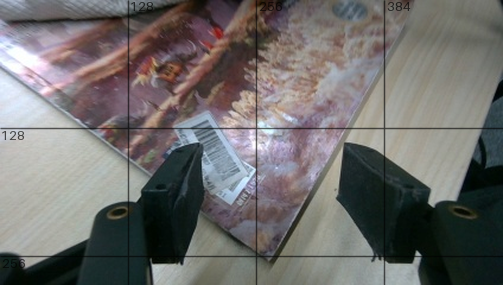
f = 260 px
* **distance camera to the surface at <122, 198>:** 113 mm
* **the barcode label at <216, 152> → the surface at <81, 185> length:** 62 mm
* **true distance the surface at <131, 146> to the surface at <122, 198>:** 24 mm
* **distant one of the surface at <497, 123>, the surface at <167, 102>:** The surface at <497, 123>
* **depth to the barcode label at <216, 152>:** 118 mm
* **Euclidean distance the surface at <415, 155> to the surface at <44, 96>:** 190 mm
